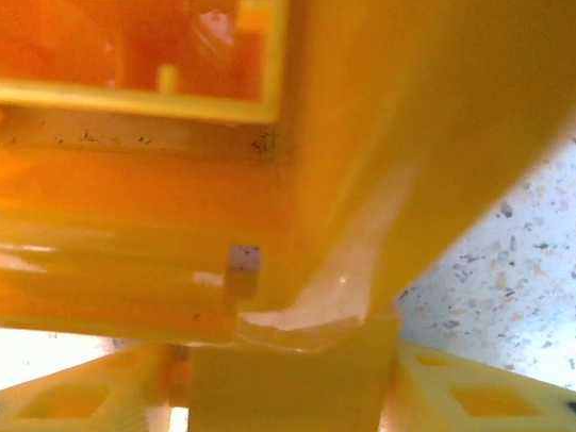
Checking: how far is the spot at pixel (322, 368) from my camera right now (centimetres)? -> 7.8 cm
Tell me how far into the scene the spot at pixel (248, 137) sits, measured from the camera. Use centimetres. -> 8.0 cm
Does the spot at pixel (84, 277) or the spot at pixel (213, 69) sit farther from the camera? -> the spot at pixel (213, 69)
